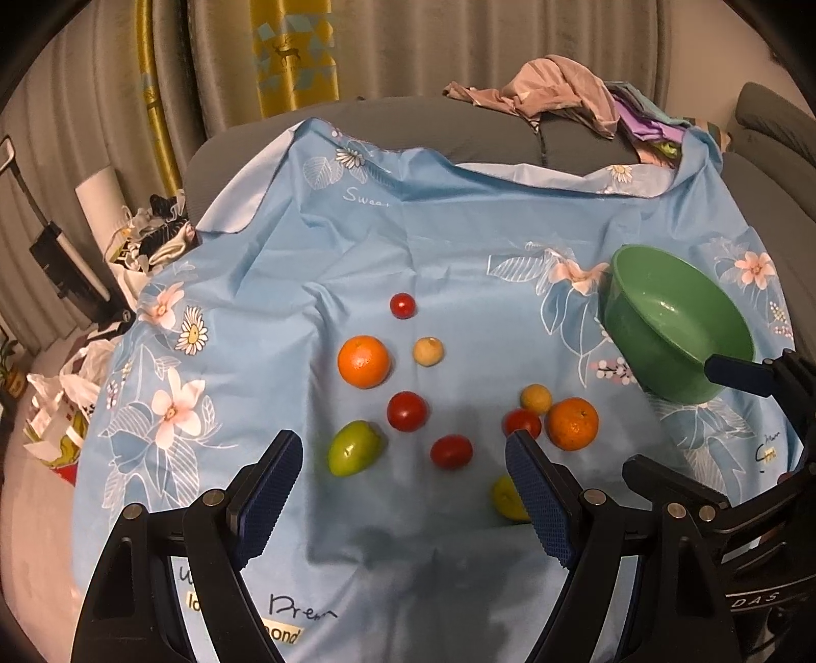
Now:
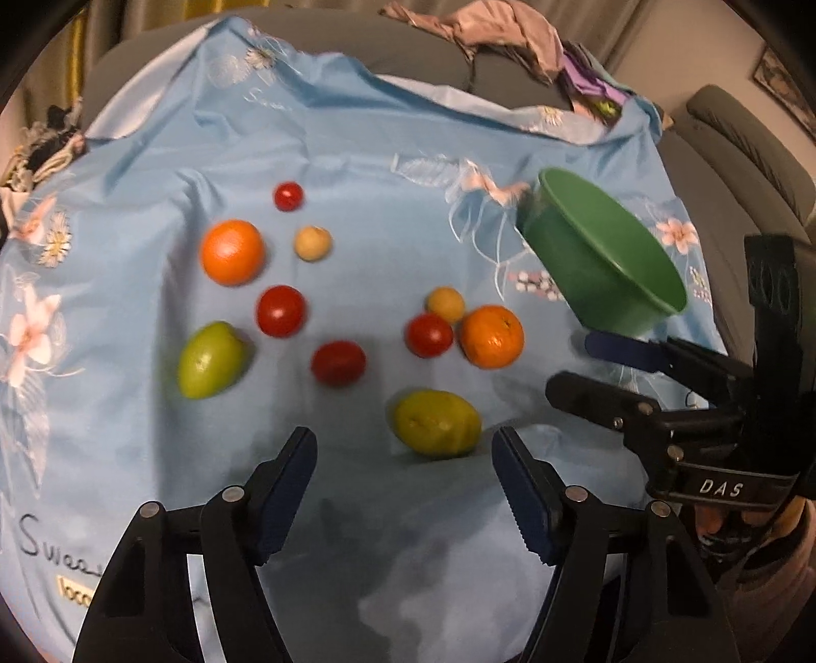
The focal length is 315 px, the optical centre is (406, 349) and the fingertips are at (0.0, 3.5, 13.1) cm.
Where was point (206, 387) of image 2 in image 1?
[351, 469]
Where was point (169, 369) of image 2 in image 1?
[320, 454]
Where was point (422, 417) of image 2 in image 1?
[511, 492]
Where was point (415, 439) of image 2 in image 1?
[506, 509]
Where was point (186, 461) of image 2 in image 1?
[334, 522]
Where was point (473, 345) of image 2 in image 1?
[556, 434]
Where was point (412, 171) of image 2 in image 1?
[504, 271]
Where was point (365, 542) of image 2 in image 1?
[467, 586]
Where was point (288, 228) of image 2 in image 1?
[406, 337]
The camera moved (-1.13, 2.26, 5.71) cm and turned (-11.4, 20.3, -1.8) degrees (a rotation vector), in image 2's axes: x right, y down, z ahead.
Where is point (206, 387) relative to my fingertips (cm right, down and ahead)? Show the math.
Match in image 1: (351, 469)
Lens distortion: too large to triangulate
Estimated depth ≈ 13.5 cm
Right of the camera ≈ -10.1 cm
Down from the camera ≈ 1.9 cm
Offset = (right, down, depth) - fingertips = (-10.1, 1.9, 13.5) - (0.0, 3.5, 13.1) = (-10.1, -1.6, 0.4) cm
Is that point where the fingertips would close? no
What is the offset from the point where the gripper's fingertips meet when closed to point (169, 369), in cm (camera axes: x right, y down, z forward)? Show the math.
Match in image 1: (320, 454)
Lens distortion: too large to triangulate
Estimated depth ≈ 13.1 cm
Right of the camera ≈ -12.5 cm
Down from the camera ≈ 1.0 cm
Offset = (right, down, depth) - fingertips = (-12.5, 1.0, 13.1) - (0.0, 3.5, 13.1) = (-12.5, -2.5, 0.0) cm
Is that point where the fingertips would close? no
